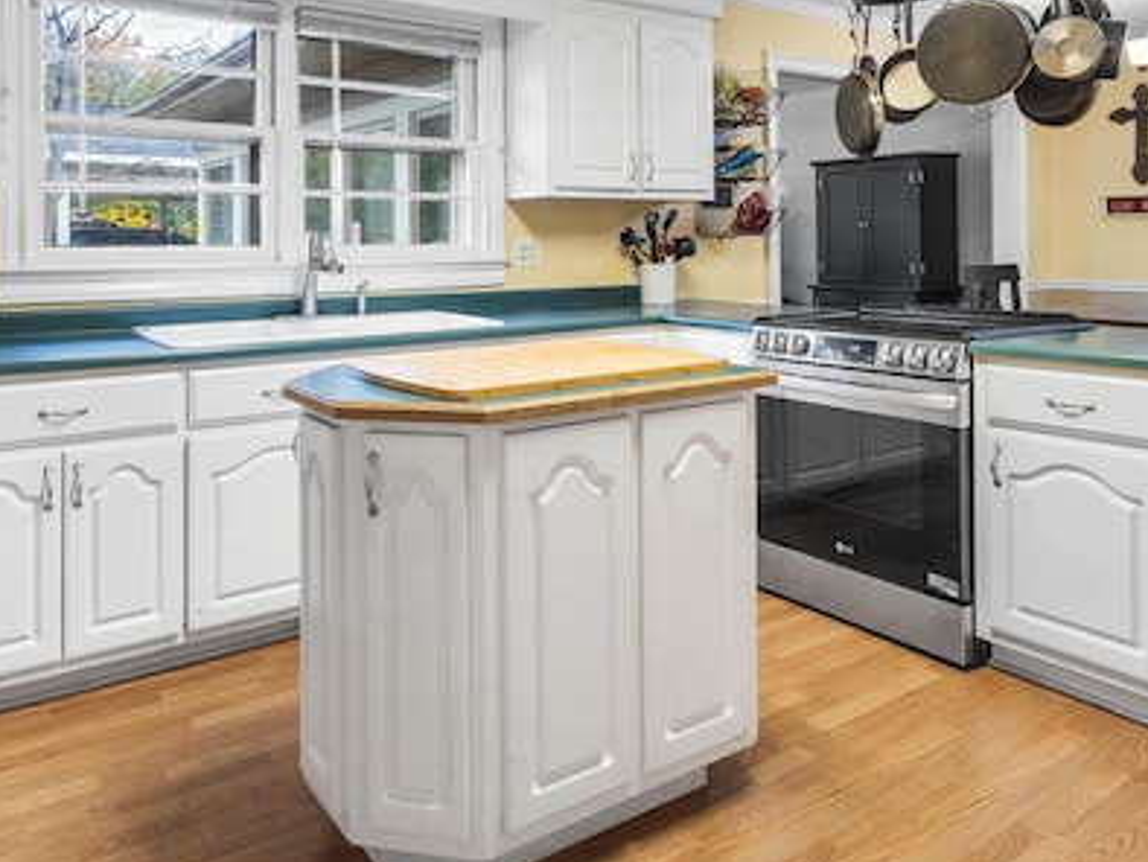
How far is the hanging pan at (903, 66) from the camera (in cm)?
309.4
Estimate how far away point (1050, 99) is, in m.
2.838
